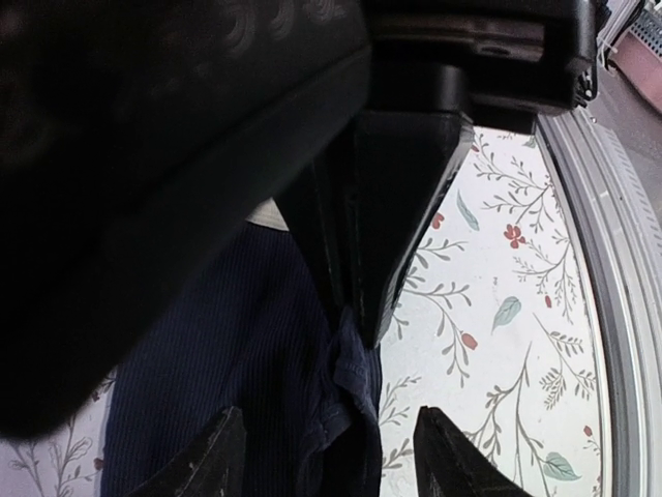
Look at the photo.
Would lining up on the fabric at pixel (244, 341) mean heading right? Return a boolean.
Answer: false
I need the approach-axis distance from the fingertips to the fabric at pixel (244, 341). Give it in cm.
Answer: 5.6
